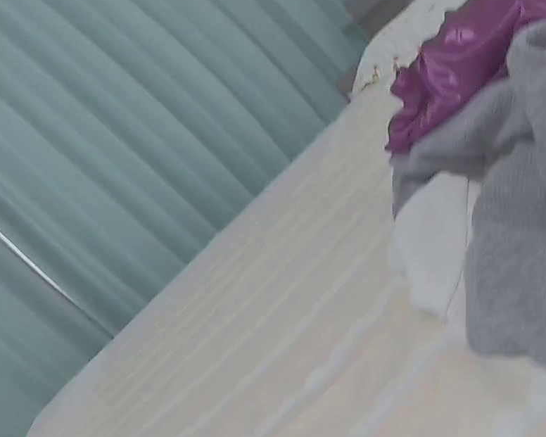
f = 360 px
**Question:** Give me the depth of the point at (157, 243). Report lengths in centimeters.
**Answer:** I'd say 133.0 cm.

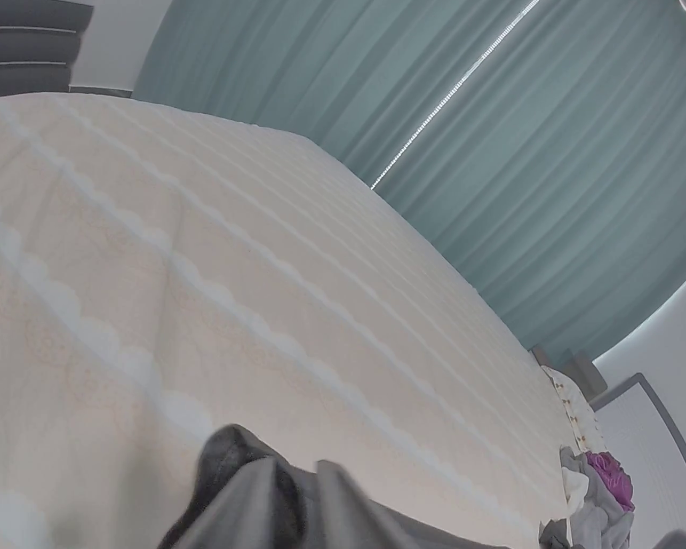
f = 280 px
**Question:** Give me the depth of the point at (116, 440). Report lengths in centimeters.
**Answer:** I'd say 6.9 cm.

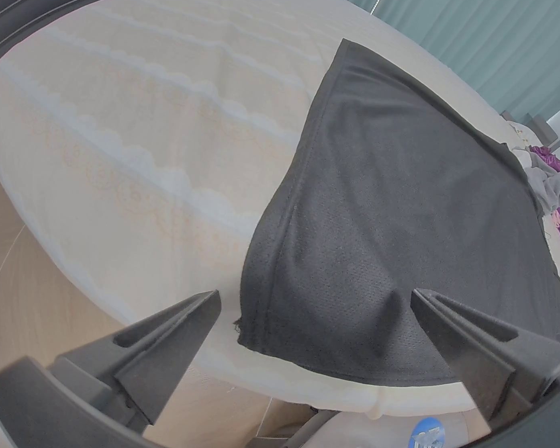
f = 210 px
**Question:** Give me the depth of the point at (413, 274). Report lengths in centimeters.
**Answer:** I'd say 12.5 cm.

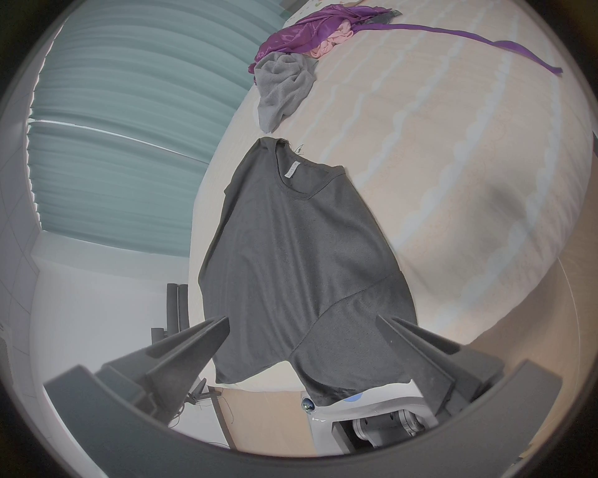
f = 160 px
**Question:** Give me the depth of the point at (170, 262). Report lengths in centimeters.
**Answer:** I'd say 207.3 cm.

